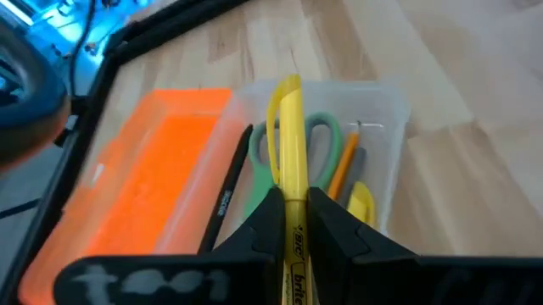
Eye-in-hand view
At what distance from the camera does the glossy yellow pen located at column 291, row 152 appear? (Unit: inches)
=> 4.2
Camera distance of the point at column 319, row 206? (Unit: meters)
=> 0.088
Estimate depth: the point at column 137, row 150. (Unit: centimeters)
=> 29.1
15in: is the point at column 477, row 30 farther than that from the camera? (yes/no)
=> no
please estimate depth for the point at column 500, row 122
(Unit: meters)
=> 0.170
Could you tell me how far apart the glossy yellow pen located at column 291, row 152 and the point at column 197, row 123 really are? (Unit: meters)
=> 0.195
